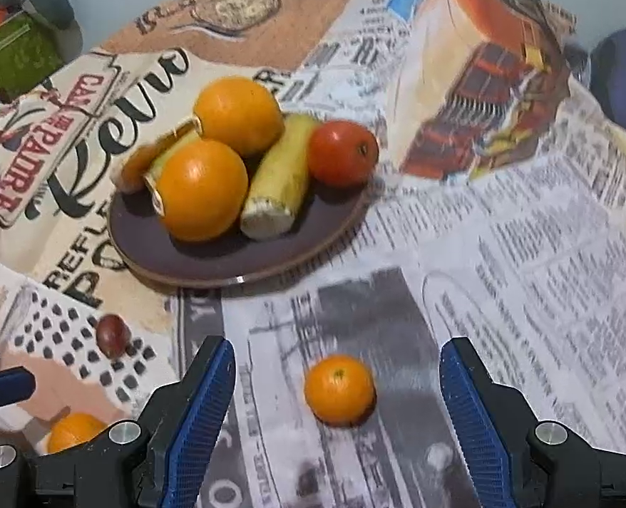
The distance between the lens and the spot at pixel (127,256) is 27cm.
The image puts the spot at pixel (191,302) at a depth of 26cm.
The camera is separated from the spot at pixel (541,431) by 7cm.
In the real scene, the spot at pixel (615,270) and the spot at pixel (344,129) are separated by 21cm, point to point.
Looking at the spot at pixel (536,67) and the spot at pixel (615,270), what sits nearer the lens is the spot at pixel (615,270).
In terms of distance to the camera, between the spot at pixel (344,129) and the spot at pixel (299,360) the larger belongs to the spot at pixel (344,129).
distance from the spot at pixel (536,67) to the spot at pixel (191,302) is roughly 44cm
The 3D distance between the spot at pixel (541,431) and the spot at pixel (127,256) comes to 26cm.
